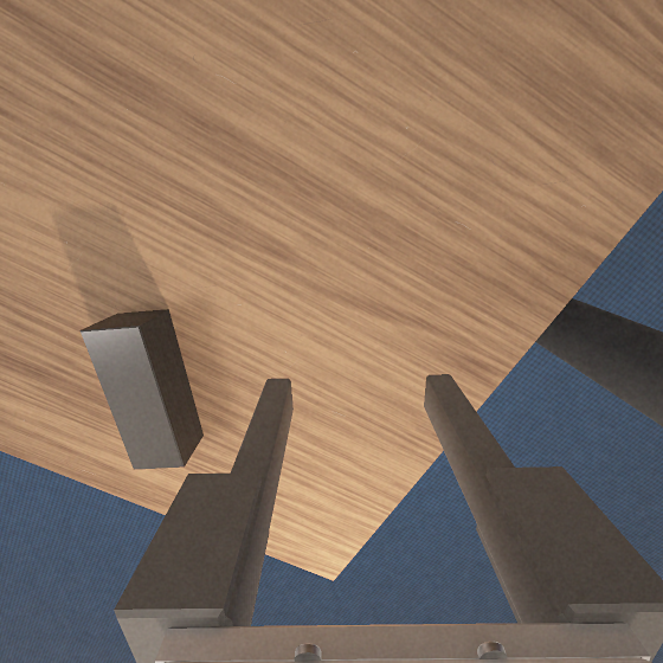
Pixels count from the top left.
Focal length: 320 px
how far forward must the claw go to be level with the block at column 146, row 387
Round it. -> 3 in
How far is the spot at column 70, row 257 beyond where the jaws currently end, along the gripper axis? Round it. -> 5 in
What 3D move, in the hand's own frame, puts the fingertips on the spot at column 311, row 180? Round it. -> left: 1 in, up: 4 in and forward: 5 in
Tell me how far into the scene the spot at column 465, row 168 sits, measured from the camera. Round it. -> 9 in
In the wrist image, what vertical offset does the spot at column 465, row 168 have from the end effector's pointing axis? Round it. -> up: 5 in
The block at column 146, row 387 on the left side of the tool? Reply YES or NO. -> YES
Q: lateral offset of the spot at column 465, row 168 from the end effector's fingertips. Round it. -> right: 3 in
